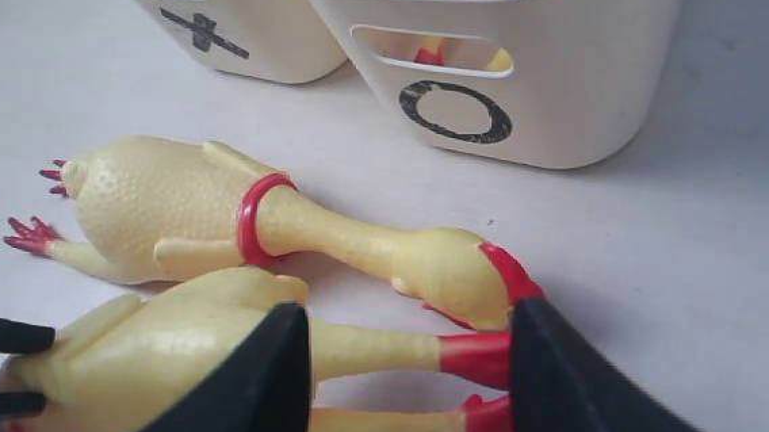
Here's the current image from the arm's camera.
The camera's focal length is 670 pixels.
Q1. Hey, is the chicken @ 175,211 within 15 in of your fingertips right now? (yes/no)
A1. yes

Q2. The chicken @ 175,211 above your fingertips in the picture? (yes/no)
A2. yes

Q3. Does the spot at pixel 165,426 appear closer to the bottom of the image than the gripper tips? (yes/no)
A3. yes

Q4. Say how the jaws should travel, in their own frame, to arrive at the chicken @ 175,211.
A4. 4.8 in to the left / 3.0 in down / 9.1 in forward

